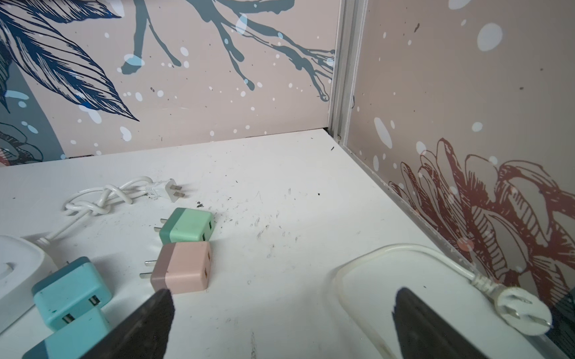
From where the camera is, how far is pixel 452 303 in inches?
8.48

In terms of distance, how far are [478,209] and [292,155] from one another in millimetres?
276

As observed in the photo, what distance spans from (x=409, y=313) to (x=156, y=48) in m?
0.490

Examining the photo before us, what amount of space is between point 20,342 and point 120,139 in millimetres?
349

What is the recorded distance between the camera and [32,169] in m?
0.374

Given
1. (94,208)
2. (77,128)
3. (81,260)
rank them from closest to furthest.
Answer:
(81,260)
(94,208)
(77,128)

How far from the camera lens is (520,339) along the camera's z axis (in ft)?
0.644

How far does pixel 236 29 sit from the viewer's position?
405 millimetres

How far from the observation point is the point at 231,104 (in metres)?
0.472

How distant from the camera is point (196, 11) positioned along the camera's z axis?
376 millimetres

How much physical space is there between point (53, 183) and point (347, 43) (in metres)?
0.564

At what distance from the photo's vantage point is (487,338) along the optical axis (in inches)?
7.72

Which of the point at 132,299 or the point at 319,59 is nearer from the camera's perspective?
the point at 132,299

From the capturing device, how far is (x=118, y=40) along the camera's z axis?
36.7cm

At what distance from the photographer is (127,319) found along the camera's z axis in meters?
0.075

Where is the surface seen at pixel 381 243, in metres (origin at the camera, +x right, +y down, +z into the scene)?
(0.110, 0.069, 0.266)

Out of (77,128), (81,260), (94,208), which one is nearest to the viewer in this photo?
(81,260)

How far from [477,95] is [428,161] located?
0.102 m

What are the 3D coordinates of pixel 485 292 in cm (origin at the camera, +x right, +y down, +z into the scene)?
(18.8, 10.0, 22.1)

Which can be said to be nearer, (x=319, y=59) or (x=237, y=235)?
(x=237, y=235)

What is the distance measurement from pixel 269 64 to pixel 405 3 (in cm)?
24.7

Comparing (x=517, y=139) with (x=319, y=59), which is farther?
(x=319, y=59)

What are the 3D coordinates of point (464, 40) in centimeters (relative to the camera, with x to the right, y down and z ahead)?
(19.5, -14.5, 24.5)
